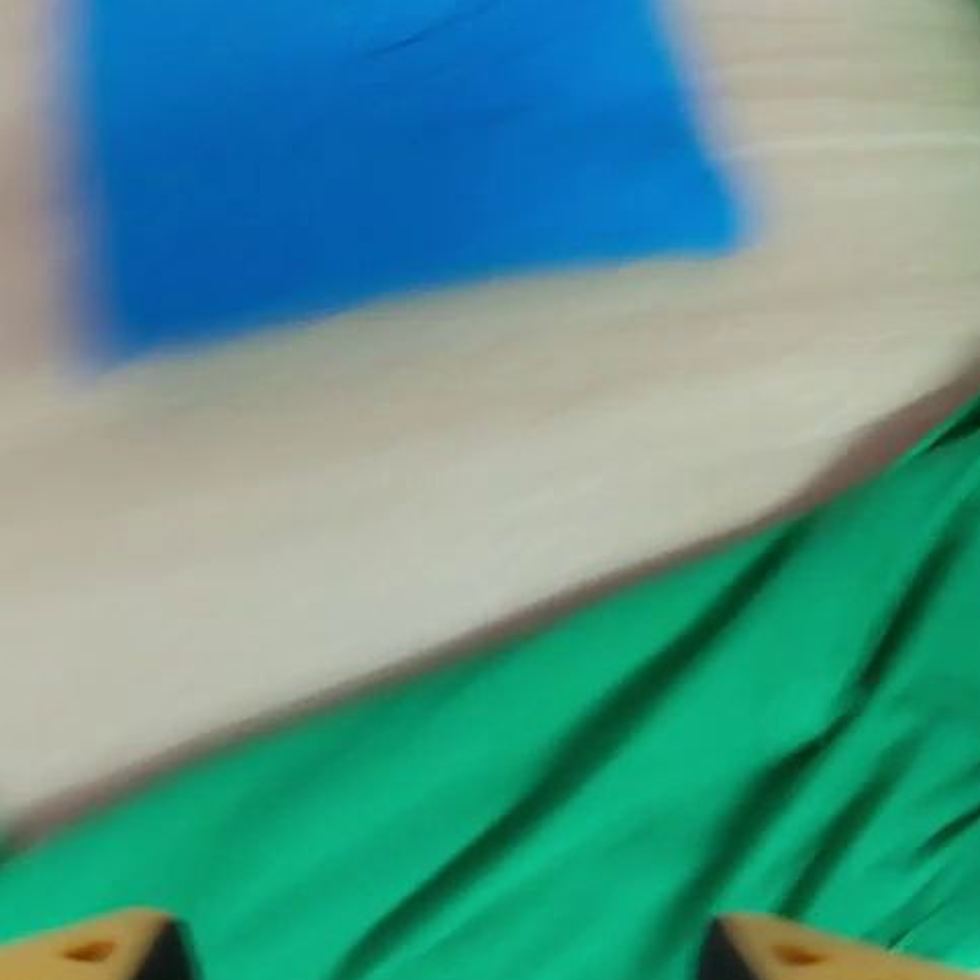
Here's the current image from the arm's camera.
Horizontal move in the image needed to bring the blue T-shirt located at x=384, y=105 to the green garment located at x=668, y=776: right.
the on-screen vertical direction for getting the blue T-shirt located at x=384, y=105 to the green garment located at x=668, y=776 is down
